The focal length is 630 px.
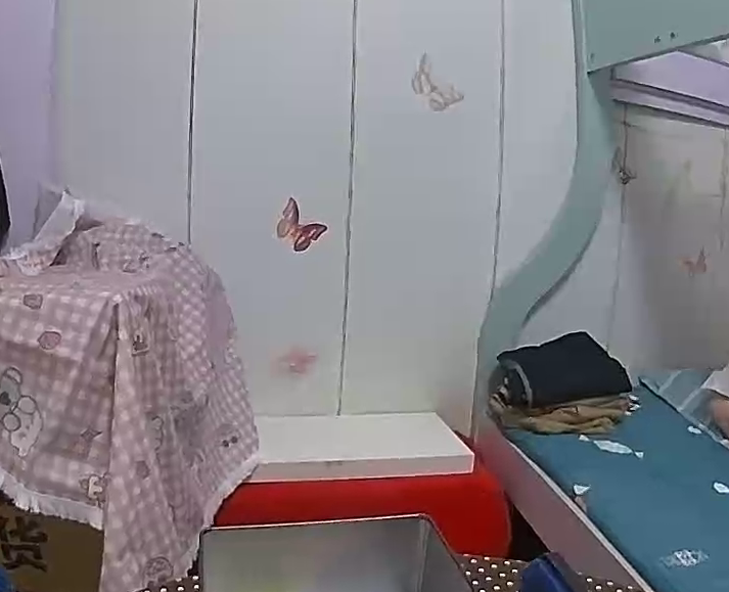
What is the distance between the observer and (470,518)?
1420 mm

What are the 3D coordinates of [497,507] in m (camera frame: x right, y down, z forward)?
(0.328, 0.492, 1.431)

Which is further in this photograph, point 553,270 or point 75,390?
point 553,270

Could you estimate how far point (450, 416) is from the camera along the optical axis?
1.767 meters

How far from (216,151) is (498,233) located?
2.539ft

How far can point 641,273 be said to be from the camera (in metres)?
1.800

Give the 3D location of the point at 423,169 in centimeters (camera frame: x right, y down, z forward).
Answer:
(16.0, -33.4, 164.4)

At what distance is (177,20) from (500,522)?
1.480 m

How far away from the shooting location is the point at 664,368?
186.2 cm

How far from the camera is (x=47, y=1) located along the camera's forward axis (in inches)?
51.89

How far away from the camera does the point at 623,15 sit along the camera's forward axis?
1417 mm

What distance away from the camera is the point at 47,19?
1.326 meters

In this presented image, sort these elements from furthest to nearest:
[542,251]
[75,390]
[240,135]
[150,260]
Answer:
[542,251]
[240,135]
[150,260]
[75,390]

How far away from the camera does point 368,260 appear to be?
165.6 cm

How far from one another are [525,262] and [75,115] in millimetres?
1251

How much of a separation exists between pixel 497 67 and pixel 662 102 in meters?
0.536

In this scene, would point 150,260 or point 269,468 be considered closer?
point 150,260

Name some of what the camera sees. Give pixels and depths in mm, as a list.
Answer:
- red bench (371, 498): 1363 mm
- pink checked cloth (54, 355): 777 mm
